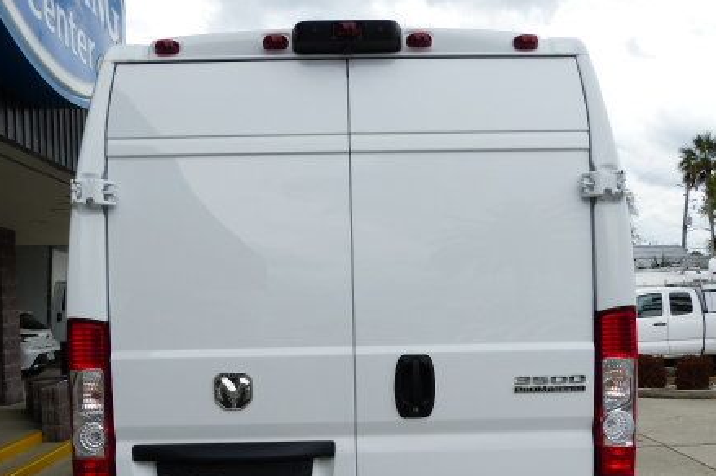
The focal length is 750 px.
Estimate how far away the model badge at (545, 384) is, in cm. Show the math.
Opposite edges: (513, 385), (586, 383)
Physical span ≈ 25.4 cm
Apparent span = sqrt((586 - 513)^2 + (385 - 383)^2) = 73 px
Depth = focal length * physical span / apparent span = 750 * 25.4 / 73 = 261.0 cm
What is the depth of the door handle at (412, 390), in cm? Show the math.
Opposite edges: (415, 354), (414, 419)
Physical span ≈ 22.4 cm
Apparent span = sqrt((415 - 414)^2 + (419 - 354)^2) = 65 px
Depth = focal length * physical span / apparent span = 750 * 22.4 / 65 = 258.5 cm
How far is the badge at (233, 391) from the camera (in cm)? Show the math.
Opposite edges: (213, 391), (253, 391)
Physical span ≈ 13.9 cm
Apparent span = 253 - 213 = 40 px
Depth = focal length * physical span / apparent span = 750 * 13.9 / 40 = 260.6 cm
